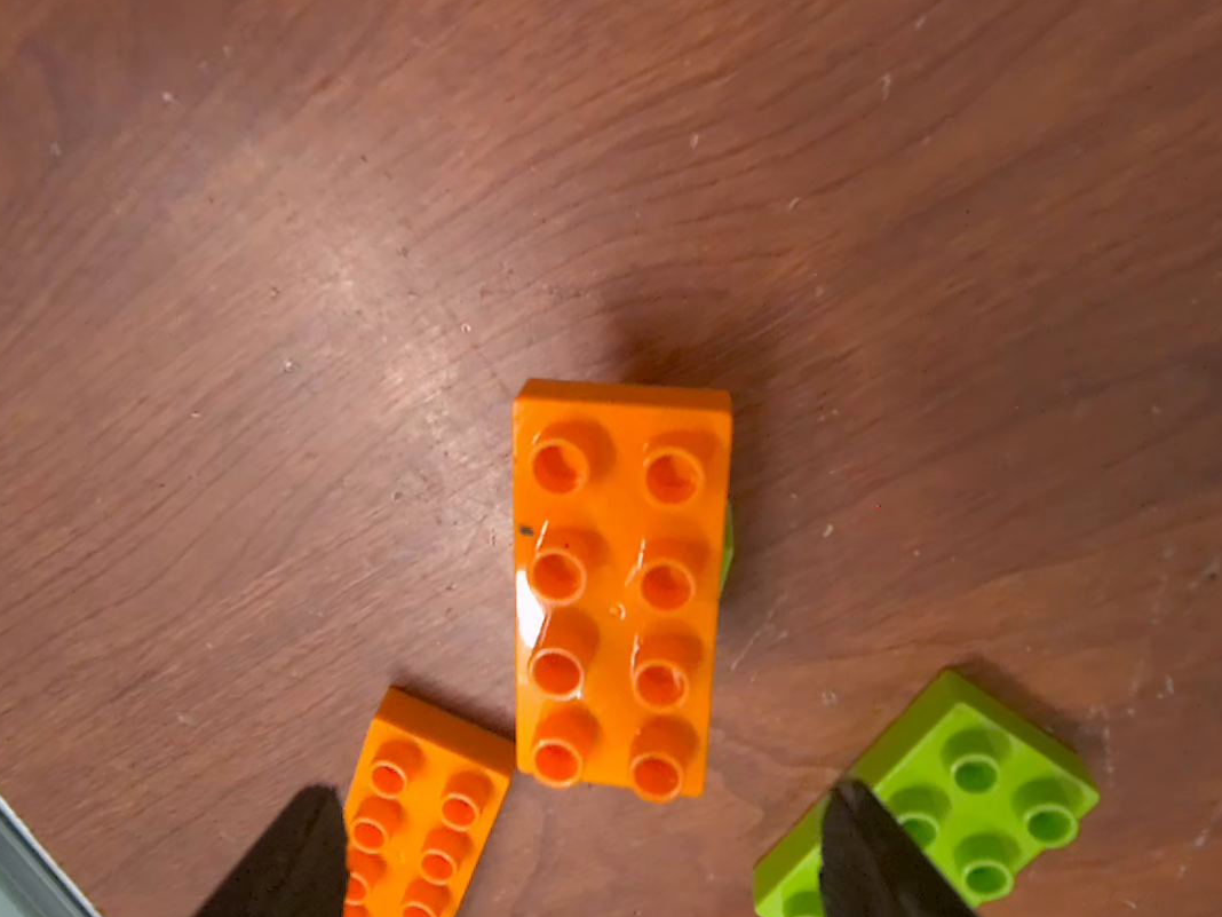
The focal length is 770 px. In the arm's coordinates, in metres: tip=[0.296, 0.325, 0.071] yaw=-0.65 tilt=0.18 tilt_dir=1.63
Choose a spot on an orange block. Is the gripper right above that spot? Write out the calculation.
Orange block: at (616, 586)
Where the gripper would land: (617, 682)
Gap right in the picture ≈ -0.001 m
Gap up in the picture ≈ 0.016 m
Picture right, in the arm's axes = (cos(yaw), sin(yaw)) = (cos(-0.65), sin(-0.65)) = (0.796, -0.605)
Picture up, in the arm's axes = (-sin(yaw), cos(yaw)) = (0.605, 0.796)
Move = gap right * picture right + gap up * picture up = -0.001 * (0.796, -0.605) + 0.016 * (0.605, 0.796) = (0.009, 0.013) m
Goal = tip + move = (0.296, 0.325) + (0.009, 0.013) = (0.305, 0.338) m
Distance to move = sqrt(0.009^2 + 0.013^2) = 0.016 m
Lined up (within 0.02 m)? 0.016 < 0.02, so yes
